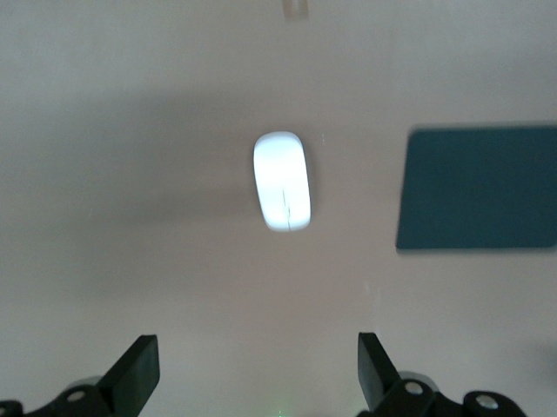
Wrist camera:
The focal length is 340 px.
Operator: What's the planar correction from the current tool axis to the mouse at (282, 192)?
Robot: Right 0.4 in / up 2.5 in.
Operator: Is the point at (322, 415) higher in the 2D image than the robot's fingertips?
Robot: No.
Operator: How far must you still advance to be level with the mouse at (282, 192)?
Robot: 9.5 in.
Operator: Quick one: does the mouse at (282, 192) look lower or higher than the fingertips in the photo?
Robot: Higher.
